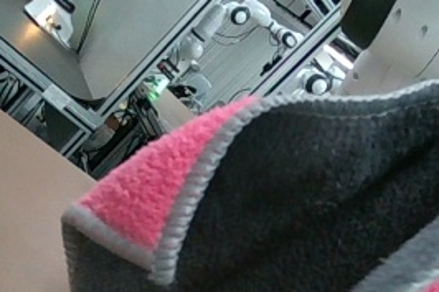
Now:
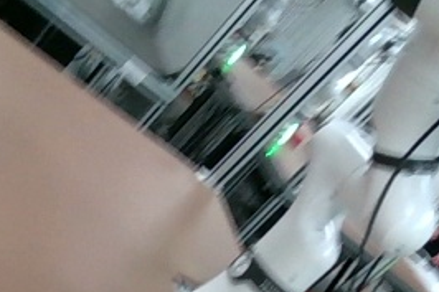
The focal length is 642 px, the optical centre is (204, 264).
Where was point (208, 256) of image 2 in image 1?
hidden
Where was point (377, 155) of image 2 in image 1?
hidden
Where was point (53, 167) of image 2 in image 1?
out of view
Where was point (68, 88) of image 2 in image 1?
out of view
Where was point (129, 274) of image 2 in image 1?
out of view
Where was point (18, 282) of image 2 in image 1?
out of view
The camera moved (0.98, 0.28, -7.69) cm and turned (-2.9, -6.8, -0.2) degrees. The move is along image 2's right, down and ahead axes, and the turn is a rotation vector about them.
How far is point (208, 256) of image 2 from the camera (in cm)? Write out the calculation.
Match in image 1: hidden, so can't triangulate
Depth by eye ≈ 134.5 cm
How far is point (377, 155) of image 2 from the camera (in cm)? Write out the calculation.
Match in image 1: hidden, so can't triangulate
Depth by eye ≈ 91.0 cm
